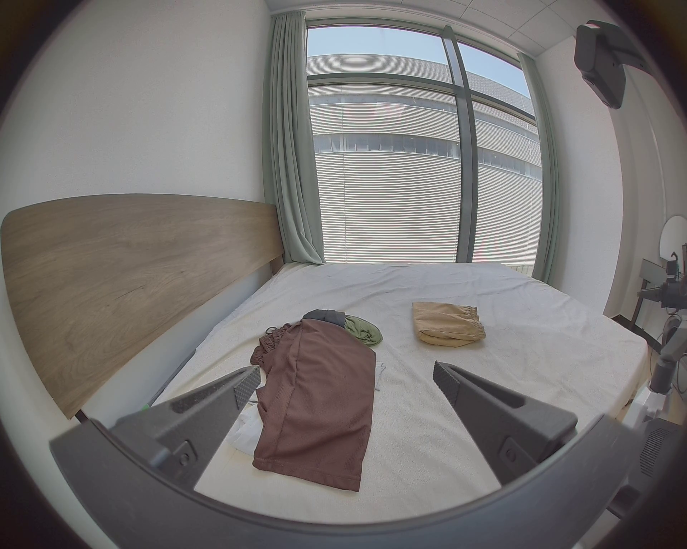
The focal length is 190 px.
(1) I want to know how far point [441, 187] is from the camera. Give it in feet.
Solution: Around 5 feet.
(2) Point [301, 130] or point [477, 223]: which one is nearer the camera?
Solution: Point [301, 130].
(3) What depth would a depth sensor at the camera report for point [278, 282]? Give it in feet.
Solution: Around 3 feet.
